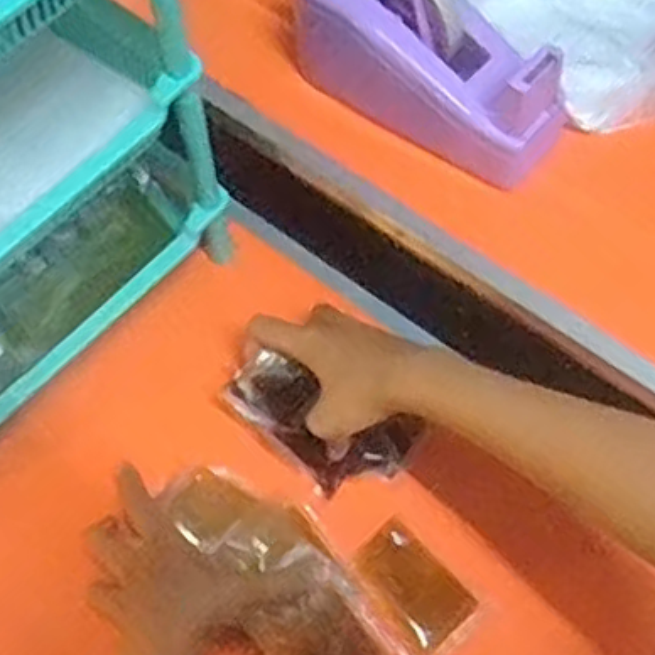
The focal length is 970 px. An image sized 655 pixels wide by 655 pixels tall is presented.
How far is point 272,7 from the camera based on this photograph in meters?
0.782

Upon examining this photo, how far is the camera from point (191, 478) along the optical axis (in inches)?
24.96

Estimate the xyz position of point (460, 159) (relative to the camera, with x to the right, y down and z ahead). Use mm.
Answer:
(94, -119, 691)

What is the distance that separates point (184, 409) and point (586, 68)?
392mm

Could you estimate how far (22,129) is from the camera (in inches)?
24.71

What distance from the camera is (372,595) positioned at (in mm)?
617

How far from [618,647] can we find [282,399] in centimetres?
26.4

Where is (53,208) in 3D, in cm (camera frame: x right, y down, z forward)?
(-17.0, -7.3, 59.4)

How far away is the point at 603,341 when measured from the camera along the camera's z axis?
24.05 inches

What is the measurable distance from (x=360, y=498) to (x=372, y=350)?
0.110 meters

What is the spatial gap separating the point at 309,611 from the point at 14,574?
0.771 ft

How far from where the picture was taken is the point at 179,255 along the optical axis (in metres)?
0.720

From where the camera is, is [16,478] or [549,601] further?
[16,478]

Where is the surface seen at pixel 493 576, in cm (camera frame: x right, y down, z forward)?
(10.8, 16.3, 63.5)

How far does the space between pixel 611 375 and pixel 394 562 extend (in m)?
0.184

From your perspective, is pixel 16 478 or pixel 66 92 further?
pixel 16 478

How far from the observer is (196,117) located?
2.094 feet

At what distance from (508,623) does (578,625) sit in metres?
0.043

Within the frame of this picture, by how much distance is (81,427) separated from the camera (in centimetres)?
73.0

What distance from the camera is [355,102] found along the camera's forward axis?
2.335 ft
